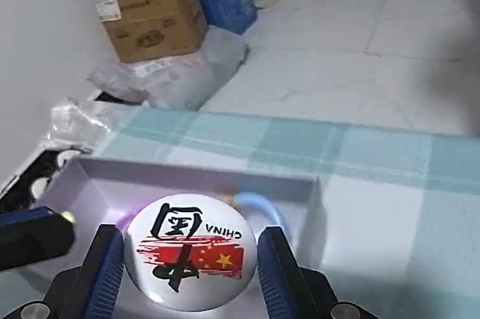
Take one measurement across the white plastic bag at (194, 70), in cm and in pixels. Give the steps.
Physical size ≈ 42.0 cm
Edges: (116, 97), (245, 54)
Apparent size = √((245 - 116)² + (97 - 54)²) = 136 px
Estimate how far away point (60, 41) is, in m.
1.104
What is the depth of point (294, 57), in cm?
118.9
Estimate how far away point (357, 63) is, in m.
1.064
